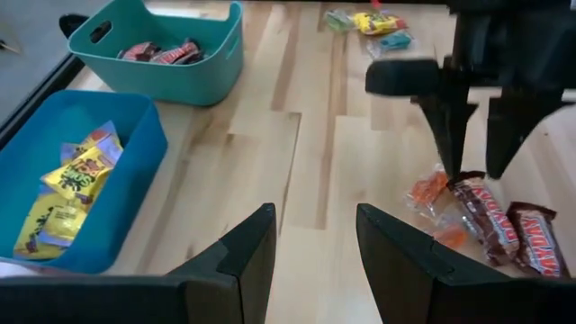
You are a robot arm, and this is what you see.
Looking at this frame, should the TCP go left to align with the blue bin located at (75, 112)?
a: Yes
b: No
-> a
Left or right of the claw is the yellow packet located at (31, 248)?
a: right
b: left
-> b
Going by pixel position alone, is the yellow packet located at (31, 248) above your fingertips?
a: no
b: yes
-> a
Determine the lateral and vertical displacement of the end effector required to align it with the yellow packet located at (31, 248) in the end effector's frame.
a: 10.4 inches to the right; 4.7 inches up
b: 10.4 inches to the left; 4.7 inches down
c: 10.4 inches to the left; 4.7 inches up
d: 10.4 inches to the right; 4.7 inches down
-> b
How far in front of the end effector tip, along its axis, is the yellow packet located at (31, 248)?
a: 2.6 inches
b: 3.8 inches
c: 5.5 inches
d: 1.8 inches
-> c
